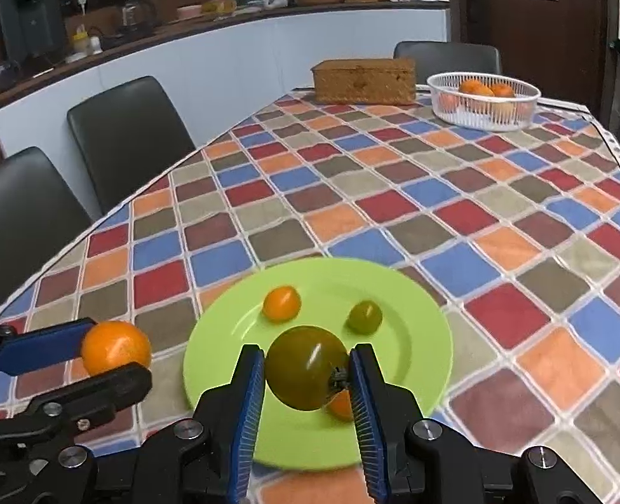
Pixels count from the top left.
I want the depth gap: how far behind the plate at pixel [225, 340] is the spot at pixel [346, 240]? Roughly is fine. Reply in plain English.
Compared with the plate at pixel [225, 340], the spot at pixel [346, 240] is farther from the lens by 120 mm.
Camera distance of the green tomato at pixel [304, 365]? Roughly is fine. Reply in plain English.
The distance between the camera and the green tomato at pixel [304, 365] comes out to 114 mm.
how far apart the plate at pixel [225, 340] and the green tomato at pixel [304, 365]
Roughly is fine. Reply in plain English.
Going straight from the plate at pixel [225, 340] to the green tomato at pixel [304, 365] covers 233 mm.
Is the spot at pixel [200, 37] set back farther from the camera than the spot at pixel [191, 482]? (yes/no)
yes
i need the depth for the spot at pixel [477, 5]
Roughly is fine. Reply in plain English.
The depth of the spot at pixel [477, 5] is 1757 mm.
